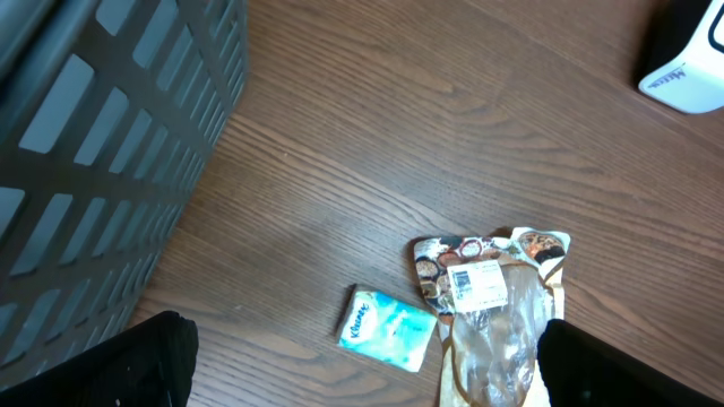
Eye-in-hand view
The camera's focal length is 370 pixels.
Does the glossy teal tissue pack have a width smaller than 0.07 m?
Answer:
yes
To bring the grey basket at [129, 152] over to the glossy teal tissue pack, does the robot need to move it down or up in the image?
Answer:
down
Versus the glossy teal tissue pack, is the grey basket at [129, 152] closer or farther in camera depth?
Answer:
closer
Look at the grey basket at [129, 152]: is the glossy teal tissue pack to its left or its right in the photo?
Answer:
right
